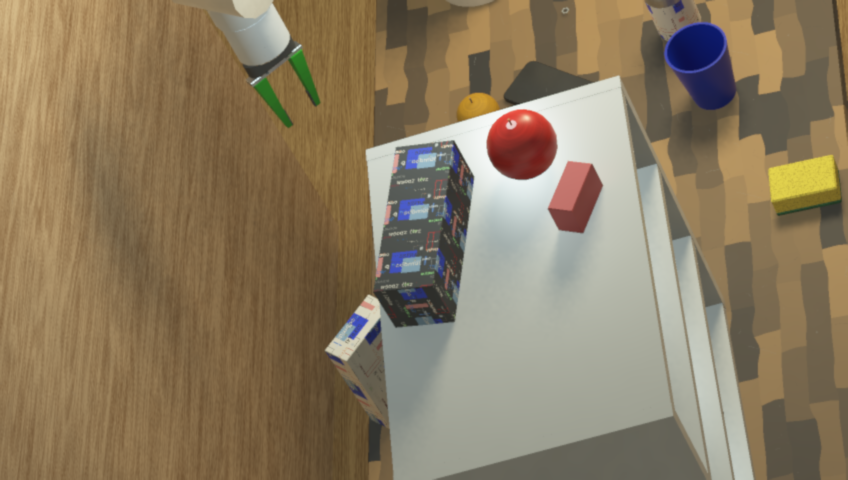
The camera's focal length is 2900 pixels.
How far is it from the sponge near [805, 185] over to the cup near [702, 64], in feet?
1 foot
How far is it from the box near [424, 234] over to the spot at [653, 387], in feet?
1 foot
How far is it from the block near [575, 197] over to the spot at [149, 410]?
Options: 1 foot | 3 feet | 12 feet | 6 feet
3 feet
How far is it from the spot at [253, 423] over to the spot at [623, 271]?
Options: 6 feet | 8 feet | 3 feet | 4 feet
4 feet
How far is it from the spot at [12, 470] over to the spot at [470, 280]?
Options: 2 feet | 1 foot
2 feet
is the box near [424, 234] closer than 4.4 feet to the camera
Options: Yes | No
No
